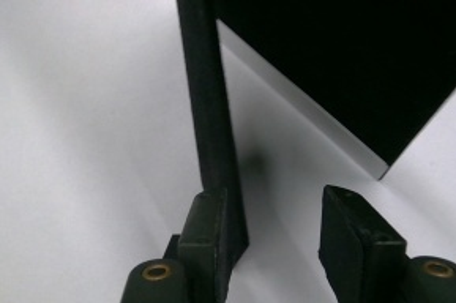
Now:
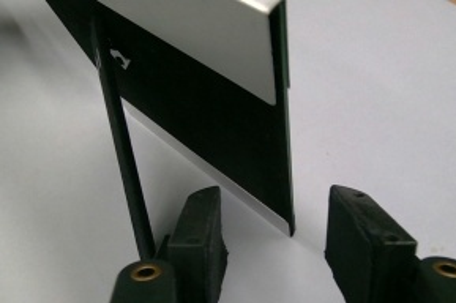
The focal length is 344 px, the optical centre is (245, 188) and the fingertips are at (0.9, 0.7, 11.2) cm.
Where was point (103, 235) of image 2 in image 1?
[164, 159]
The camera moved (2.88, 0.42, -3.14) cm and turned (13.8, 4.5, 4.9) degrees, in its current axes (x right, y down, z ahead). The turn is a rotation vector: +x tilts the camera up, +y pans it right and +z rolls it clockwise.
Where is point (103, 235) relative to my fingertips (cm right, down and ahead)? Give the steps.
Same point in image 1: (164, 159)
Lens distortion: small
With the camera's turn undone = (164, 159) rotated by (-13.8, -4.5, -4.9) degrees = (135, 251)
Disparity in x = 135 - 103 = 32 px
Pixels from centre = 135 - 245 = -110 px
Depth = (focal length * move right - pixels from centre * move ahead) / disparity = (344 * 2.88 - (-110) * (-3.14)) / 32 = (990.72 - 345.4) / 32 = 645.32 / 32 = 20.2 cm
Right of the camera = (x - centre x) * depth / focal length = (103 - 245) * 20.2 / 344 = -8.3 cm
Down from the camera = (y - centre y) * depth / focal length = (235 - 188) * 20.2 / 344 = 2.8 cm
Offset = (right, down, depth) - fingertips = (-8.3, 2.8, 20.2) - (0.9, 0.7, 11.2) = (-9.2, 2.1, 9.0) cm
Between the fingers? no
